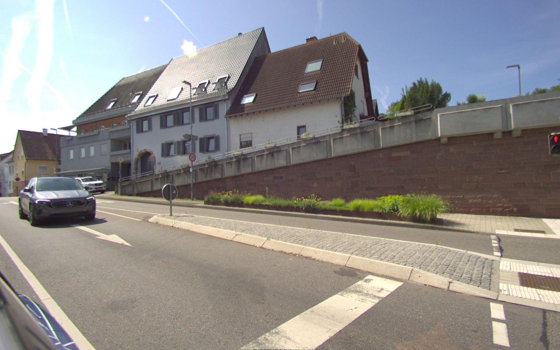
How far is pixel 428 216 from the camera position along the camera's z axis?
10186 mm

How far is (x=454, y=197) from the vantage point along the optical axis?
1276cm

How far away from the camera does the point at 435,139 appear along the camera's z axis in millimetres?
13237

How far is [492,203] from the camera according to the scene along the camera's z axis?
39.7 ft

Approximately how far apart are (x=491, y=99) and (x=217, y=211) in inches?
510

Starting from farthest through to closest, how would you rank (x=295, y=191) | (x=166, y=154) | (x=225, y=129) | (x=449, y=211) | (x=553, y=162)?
(x=166, y=154) → (x=225, y=129) → (x=295, y=191) → (x=553, y=162) → (x=449, y=211)

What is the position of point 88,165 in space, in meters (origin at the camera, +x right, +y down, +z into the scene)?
(-22.62, -1.01, 35.23)

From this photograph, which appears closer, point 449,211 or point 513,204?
point 449,211

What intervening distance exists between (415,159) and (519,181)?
3.88m

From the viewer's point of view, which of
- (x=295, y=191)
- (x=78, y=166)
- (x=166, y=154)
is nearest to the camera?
(x=295, y=191)

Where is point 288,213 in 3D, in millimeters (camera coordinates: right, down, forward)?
(576, 1733, 13248)

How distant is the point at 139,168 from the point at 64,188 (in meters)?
21.5

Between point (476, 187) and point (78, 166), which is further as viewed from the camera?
point (78, 166)

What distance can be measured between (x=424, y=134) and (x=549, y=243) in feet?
23.1

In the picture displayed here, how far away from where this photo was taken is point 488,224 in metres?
10.1

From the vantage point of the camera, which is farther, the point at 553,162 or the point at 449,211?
the point at 553,162

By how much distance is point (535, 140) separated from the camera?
37.4ft

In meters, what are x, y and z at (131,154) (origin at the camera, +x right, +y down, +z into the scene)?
(-15.71, -2.04, 31.62)

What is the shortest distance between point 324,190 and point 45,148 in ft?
169

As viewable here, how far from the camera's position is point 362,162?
48.9 ft

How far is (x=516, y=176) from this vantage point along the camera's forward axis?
11717 millimetres

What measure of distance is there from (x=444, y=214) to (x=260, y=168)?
34.9 feet

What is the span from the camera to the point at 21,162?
1814 inches
